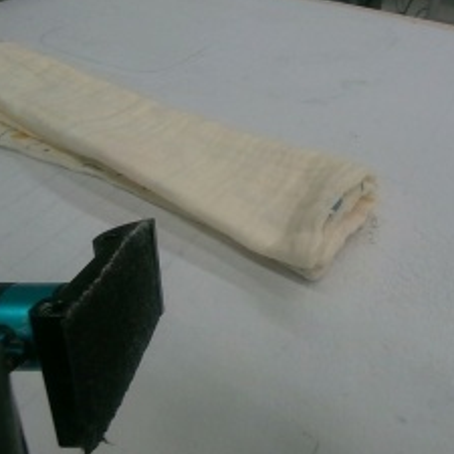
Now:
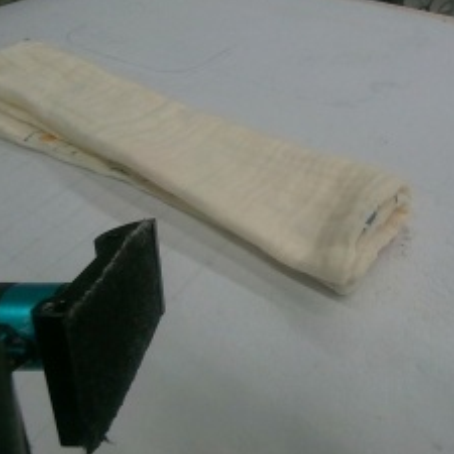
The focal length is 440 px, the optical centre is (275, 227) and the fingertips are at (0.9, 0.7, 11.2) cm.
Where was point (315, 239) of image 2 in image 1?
[284, 226]
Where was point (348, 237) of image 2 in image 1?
[314, 222]
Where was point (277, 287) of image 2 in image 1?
[247, 274]
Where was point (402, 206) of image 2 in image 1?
[368, 194]
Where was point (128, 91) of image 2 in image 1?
[101, 90]
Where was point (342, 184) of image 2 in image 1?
[310, 175]
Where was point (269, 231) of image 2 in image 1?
[239, 220]
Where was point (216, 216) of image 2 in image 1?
[188, 208]
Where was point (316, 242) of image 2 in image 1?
[285, 230]
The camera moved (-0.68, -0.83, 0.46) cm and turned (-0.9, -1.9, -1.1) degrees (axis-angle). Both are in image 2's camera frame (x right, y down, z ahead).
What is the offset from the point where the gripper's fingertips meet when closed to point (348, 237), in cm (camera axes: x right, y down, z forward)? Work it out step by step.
In image 1: (314, 222)
Lens distortion: small
Without the rotation = (314, 222) rotated by (0.9, 1.9, 1.1) degrees = (329, 216)
Shift in y = 216 - 237 = -21 px
Pixels from centre = 216 - 227 = -11 px
Depth = (focal length × move down - pixels from centre × move ahead) / shift = (440 × (-0.83) - (-11) × 0.46) / (-21) = (-365.2 - (-5.06)) / (-21) = -360.14 / (-21) = 17.1 cm
Right of the camera = (x - centre x) × depth / focal length = (348 - 275) × 17.1 / 440 = 2.8 cm
Down from the camera = (y - centre y) × depth / focal length = (237 - 227) × 17.1 / 440 = 0.4 cm
From the fingertips = (right, down, depth) - fingertips = (2.8, 0.4, 17.1) - (0.9, 0.7, 11.2) = (1.9, -0.3, 5.9) cm
Between the fingers? no
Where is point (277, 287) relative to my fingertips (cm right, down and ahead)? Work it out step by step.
In image 1: (247, 274)
Lens distortion: small
Without the rotation = (247, 274) rotated by (0.9, 1.9, 1.1) degrees = (261, 267)
Shift in y = 267 - 287 = -20 px
Pixels from centre = 267 - 227 = 40 px
Depth = (focal length × move down - pixels from centre × move ahead) / shift = (440 × (-0.83) - 40 × 0.46) / (-20) = (-365.2 - 18.4) / (-20) = -383.6 / (-20) = 19.2 cm
Right of the camera = (x - centre x) × depth / focal length = (277 - 275) × 19.2 / 440 = 0.1 cm
Down from the camera = (y - centre y) × depth / focal length = (287 - 227) × 19.2 / 440 = 2.6 cm
From the fingertips = (right, down, depth) - fingertips = (0.1, 2.6, 19.2) - (0.9, 0.7, 11.2) = (-0.8, 1.9, 8.0) cm
Between the fingers? no
